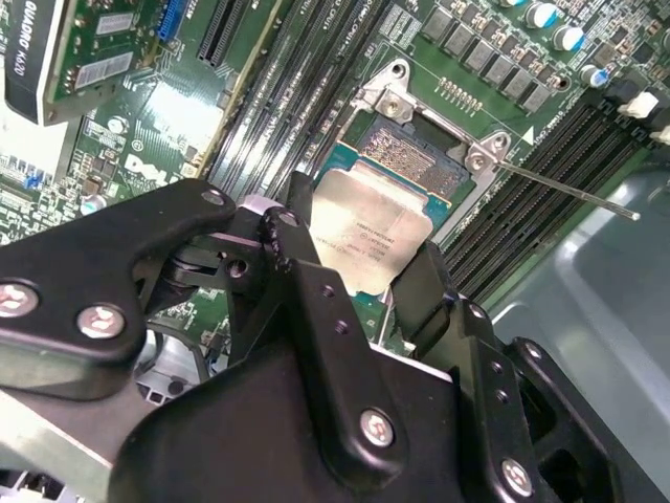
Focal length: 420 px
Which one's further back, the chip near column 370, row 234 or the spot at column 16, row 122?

the spot at column 16, row 122

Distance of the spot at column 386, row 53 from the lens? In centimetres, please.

about 16.9 cm

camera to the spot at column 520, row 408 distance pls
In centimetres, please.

about 8.5 cm

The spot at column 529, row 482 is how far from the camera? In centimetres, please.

about 6.7 cm

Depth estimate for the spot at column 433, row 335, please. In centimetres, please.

about 12.0 cm

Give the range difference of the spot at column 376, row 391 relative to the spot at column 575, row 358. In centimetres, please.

about -11.1 cm

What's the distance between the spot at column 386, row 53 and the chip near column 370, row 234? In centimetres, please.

about 7.9 cm

